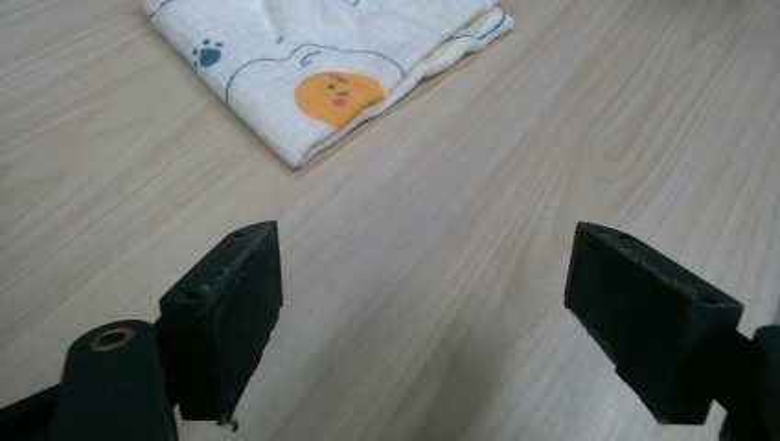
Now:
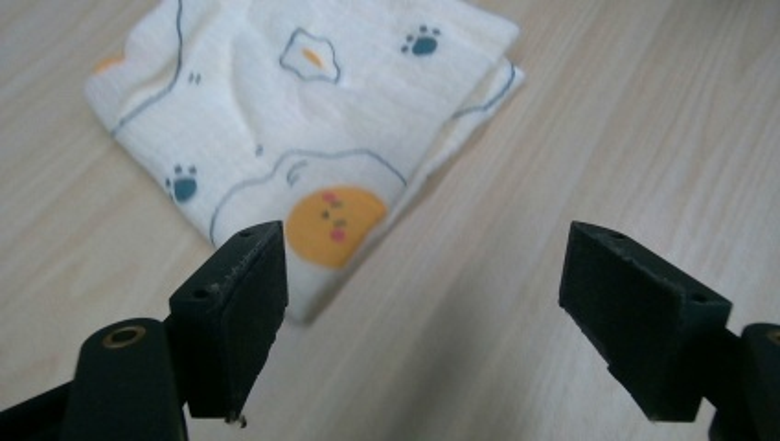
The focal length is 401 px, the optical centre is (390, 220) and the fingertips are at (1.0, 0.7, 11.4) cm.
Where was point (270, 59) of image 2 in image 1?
out of view
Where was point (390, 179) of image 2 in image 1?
[392, 70]
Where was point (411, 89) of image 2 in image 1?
[417, 14]
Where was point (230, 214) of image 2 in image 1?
[248, 75]
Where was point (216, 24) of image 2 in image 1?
out of view
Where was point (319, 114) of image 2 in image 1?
[336, 22]
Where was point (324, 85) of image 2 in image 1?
[344, 2]
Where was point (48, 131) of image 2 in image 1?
[91, 15]
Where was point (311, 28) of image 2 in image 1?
out of view
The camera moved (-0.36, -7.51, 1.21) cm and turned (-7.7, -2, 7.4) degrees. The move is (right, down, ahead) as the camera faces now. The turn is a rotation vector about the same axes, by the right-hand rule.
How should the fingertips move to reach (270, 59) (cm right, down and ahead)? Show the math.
Match in image 1: out of view, so can't triangulate
Depth by eye ≈ 18.6 cm
Right of the camera = (x − centre x) × depth ÷ focal length = (270 − 390) × 18.6 ÷ 401 = -5.6 cm
Down from the camera = (y − centre y) × depth ÷ focal length = (59 − 220) × 18.6 ÷ 401 = -7.5 cm
Offset = (right, down, depth) − fingertips = (-5.6, -7.5, 18.6) − (1.0, 0.7, 11.4) = (-6.6, -8.2, 7.2) cm
Would the fingertips close on that exact spot? no
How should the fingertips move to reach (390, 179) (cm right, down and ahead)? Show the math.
Match in image 1: (392, 70)
Lens distortion: small
With the camera's turn undone = (392, 70) rotated by (7.7, 2, -7.4) degrees = (382, 5)
Disparity in y = 5 − 179 = -174 px
Pixels from centre = 5 − 220 = -215 px
Depth = (focal length × move down − pixels from centre × move ahead) ÷ disparity = (401 × (-7.51) − (-215) × 1.21) ÷ (-174) = (-3011.51 − (-260.15)) ÷ (-174) = -2751.36 ÷ (-174) = 15.8 cm
Right of the camera = (x − centre x) × depth ÷ focal length = (390 − 390) × 15.8 ÷ 401 = 0.0 cm
Down from the camera = (y − centre y) × depth ÷ focal length = (179 − 220) × 15.8 ÷ 401 = -1.6 cm
Offset = (right, down, depth) − fingertips = (0.0, -1.6, 15.8) − (1.0, 0.7, 11.4) = (-1.0, -2.3, 4.4) cm
Would the fingertips close on that exact spot? no
